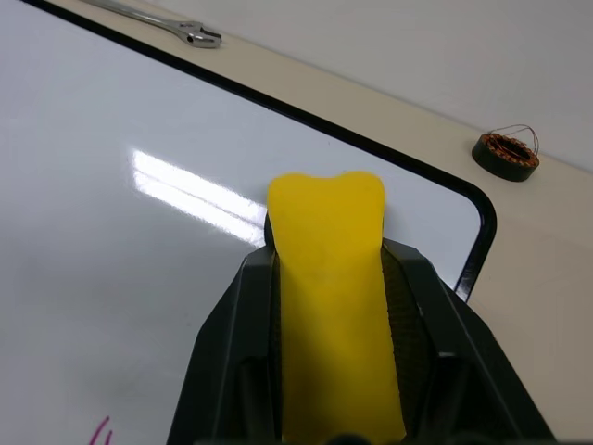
Prompt: Where along the depth axis is the eraser seen at (332, 305), counting from the camera?
Response: The depth is 0.091 metres.

Prompt: Where along the depth axis is the spot at pixel (462, 377), counting from the camera?
Response: The depth is 0.063 metres.

Prompt: Where along the depth axis is the spot at pixel (396, 338), counting from the camera?
Response: The depth is 0.084 metres.

Prompt: Where along the depth axis is the spot at pixel (244, 310), counting from the camera?
Response: The depth is 0.070 metres.

